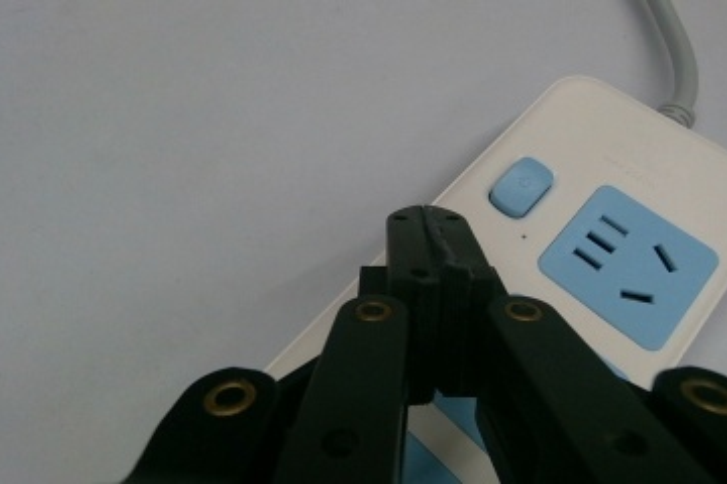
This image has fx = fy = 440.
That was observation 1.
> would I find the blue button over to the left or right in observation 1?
Right.
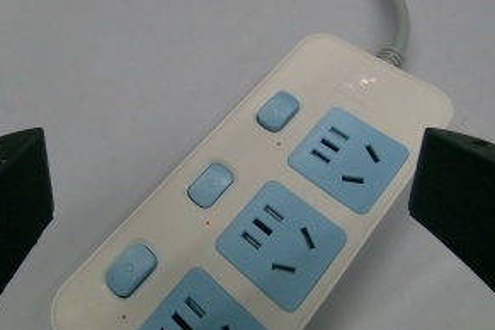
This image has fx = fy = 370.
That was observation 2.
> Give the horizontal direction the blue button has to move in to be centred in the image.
Right.
